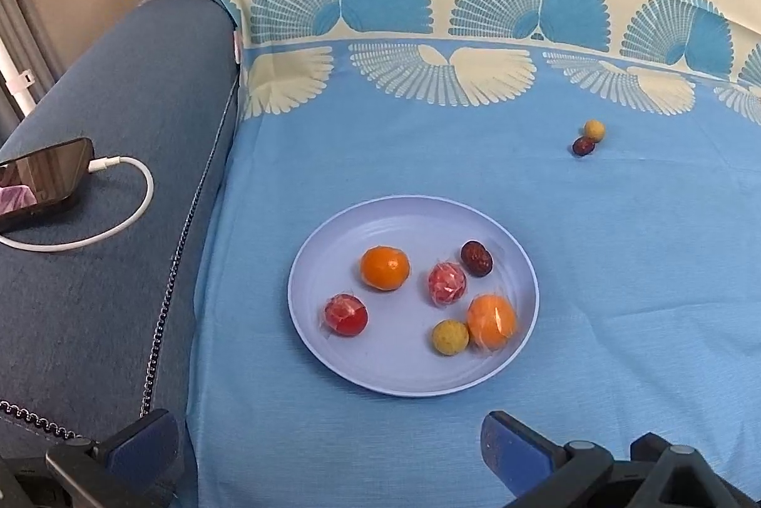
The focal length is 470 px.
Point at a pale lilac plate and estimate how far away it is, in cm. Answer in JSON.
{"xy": [333, 359], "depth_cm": 34.7}
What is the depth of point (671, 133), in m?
0.488
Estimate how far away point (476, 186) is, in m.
0.463
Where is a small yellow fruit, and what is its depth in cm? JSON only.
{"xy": [450, 337], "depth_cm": 33.8}
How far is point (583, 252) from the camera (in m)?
0.394
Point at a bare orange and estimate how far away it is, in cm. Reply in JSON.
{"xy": [384, 267], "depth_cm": 37.4}
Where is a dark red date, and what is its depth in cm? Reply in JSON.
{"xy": [475, 257], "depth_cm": 38.3}
